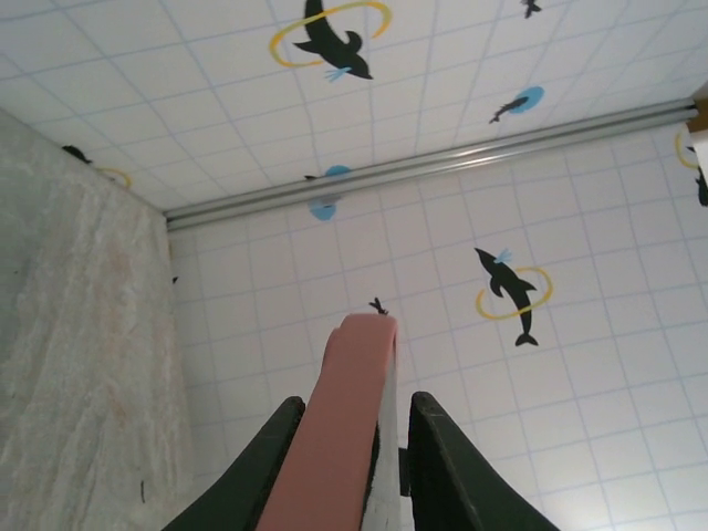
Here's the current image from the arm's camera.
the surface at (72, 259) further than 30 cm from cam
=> Yes
